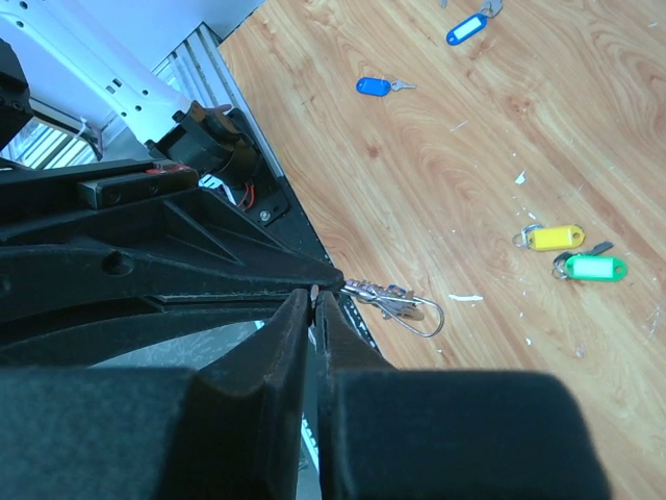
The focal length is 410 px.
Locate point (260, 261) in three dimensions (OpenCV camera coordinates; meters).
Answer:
(-0.027, 0.006, 0.160)

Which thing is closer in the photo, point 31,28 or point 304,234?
point 31,28

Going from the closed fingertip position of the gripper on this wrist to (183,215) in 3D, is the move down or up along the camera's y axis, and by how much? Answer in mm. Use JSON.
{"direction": "up", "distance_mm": 33}

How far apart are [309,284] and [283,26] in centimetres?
58.6

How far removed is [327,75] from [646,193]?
1.316ft

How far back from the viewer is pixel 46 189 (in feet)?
0.464

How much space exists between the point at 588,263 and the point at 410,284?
0.566 feet

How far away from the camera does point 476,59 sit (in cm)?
47.2

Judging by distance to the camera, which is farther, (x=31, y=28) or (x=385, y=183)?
(x=385, y=183)

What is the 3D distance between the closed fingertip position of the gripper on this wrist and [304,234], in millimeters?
380

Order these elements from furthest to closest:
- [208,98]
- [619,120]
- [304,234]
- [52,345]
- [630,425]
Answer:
[208,98], [304,234], [619,120], [630,425], [52,345]

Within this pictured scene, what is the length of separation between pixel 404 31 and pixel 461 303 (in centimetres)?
35.5

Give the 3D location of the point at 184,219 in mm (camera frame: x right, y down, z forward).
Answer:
(-59, -11, 165)

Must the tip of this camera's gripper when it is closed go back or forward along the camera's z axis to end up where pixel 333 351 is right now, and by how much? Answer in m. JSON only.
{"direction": "back", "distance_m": 0.061}

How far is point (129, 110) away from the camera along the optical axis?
0.424 meters

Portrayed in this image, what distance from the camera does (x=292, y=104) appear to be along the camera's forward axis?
578 mm

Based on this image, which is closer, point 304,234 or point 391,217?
point 391,217

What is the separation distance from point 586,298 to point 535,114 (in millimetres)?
199

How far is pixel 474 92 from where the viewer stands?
0.465 meters

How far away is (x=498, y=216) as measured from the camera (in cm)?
42.6

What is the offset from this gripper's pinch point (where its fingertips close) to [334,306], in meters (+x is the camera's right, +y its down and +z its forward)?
(0.008, -0.001, -0.023)

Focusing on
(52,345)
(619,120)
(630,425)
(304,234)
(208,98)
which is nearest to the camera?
(52,345)

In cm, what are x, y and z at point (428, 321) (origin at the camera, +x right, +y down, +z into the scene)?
(10.6, 8.0, 43.6)

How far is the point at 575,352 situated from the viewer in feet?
1.221

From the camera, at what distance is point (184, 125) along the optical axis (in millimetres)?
438

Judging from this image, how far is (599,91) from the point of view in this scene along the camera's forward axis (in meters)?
0.407

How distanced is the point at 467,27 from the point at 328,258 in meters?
0.324
